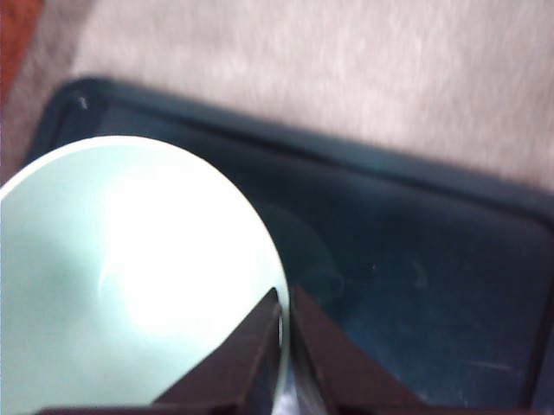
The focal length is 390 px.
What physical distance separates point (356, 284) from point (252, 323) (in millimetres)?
80

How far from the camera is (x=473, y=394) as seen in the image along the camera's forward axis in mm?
150

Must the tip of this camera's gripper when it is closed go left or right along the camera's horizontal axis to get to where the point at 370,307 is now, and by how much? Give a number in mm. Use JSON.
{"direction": "right", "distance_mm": 35}

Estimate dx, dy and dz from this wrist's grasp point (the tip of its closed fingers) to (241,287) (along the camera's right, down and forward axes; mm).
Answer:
(-18, 4, 37)

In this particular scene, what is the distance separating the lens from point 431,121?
172mm

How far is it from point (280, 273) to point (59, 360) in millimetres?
107

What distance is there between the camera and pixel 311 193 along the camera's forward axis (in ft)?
0.58

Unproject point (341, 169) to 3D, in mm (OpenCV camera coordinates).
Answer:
(26, -16, 175)

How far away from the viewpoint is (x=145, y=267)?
0.17 meters

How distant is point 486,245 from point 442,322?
3.5cm

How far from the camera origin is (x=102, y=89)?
0.686 ft

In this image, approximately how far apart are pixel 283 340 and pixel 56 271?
0.11 meters

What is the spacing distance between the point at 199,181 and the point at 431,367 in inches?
4.55

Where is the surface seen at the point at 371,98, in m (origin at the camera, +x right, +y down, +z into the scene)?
(0.040, -0.050, 0.180)

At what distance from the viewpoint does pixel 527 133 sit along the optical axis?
0.533ft

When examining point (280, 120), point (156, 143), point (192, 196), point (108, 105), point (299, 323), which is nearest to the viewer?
point (299, 323)

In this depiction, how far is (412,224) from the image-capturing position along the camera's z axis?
16.5cm

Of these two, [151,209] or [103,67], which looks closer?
[151,209]

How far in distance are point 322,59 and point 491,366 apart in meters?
0.15

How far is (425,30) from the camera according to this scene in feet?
0.59

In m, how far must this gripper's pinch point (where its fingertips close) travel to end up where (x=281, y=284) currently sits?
0.01

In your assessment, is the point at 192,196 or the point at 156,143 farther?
the point at 192,196

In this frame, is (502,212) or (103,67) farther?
(103,67)

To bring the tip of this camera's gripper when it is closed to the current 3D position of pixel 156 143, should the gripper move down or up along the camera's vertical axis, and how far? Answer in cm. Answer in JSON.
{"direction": "up", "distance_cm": 5.0}

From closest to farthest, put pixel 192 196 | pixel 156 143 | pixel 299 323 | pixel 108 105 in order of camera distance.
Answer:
1. pixel 299 323
2. pixel 156 143
3. pixel 192 196
4. pixel 108 105

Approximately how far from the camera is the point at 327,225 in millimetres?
173

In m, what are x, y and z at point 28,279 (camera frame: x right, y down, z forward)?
(-0.098, 0.028, 0.151)
